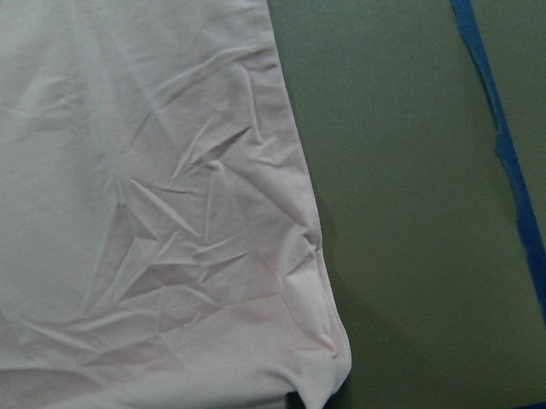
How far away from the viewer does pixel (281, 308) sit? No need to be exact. 23 cm.
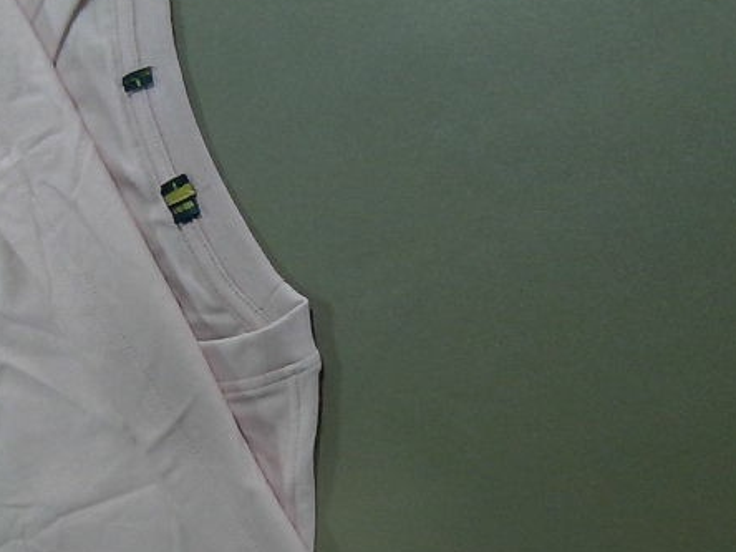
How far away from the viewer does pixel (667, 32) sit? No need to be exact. 25 cm.
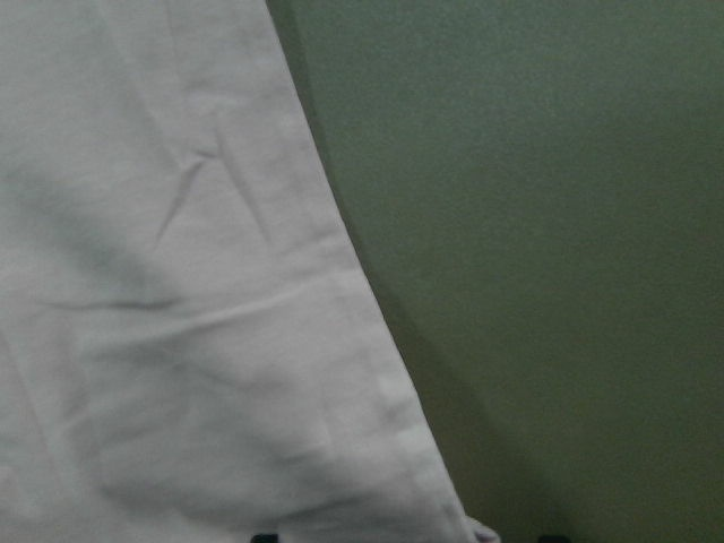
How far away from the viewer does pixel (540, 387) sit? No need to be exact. 14 cm.
